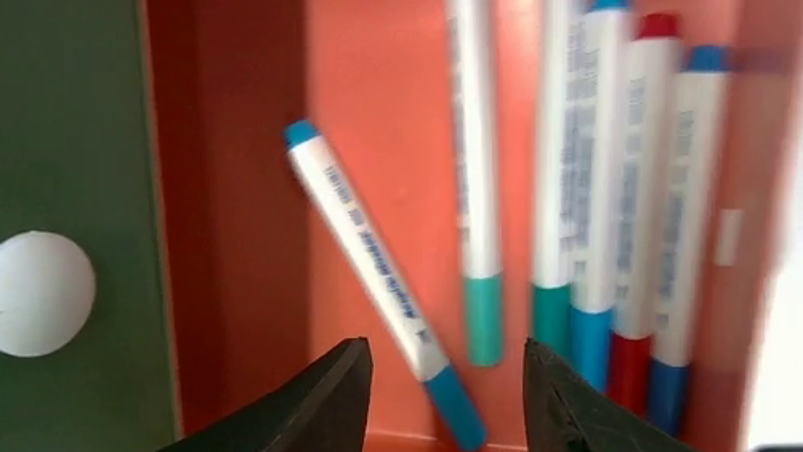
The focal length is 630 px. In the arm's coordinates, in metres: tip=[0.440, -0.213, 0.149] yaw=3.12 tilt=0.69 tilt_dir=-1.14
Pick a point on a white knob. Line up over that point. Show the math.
White knob: at (34, 284)
Going straight down, the gripper lands at: (507, 291)
Offset right in the picture ≈ -0.050 m
Offset up in the picture ≈ 0.029 m
Picture right, in the arm's axes = (cos(yaw), sin(yaw)) = (cos(3.12), sin(3.12)) = (-1.000, 0.022)
Picture up, in the arm's axes = (-sin(yaw), cos(yaw)) = (-0.022, -1.000)
Move = offset right × picture right + offset up × picture up = -0.050 × (-1.000, 0.022) + 0.029 × (-0.022, -1.000) = (0.049, -0.030) m
Goal = tip + move = (0.440, -0.213) + (0.049, -0.030) = (0.489, -0.243) m
Distance to move = √(0.049² + (-0.030)²) = 0.057 m
Lined up to begin with (within 0.02 m)? 0.057 ≥ 0.02, so no
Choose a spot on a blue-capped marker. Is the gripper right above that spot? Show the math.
Blue-capped marker: at (319, 172)
Going straight down, the gripper lands at: (507, 291)
Offset right in the picture ≈ -0.057 m
Offset up in the picture ≈ 0.038 m
Picture right, in the arm's axes = (cos(yaw), sin(yaw)) = (cos(3.12), sin(3.12)) = (-1.000, 0.022)
Picture up, in the arm's axes = (-sin(yaw), cos(yaw)) = (-0.022, -1.000)
Move = offset right × picture right + offset up × picture up = -0.057 × (-1.000, 0.022) + 0.038 × (-0.022, -1.000) = (0.056, -0.039) m
Goal = tip + move = (0.440, -0.213) + (0.056, -0.039) = (0.496, -0.252) m
Distance to move = √(0.056² + (-0.039)²) = 0.068 m
Lined up (within 0.02 m)? 0.068 ≥ 0.02, so no
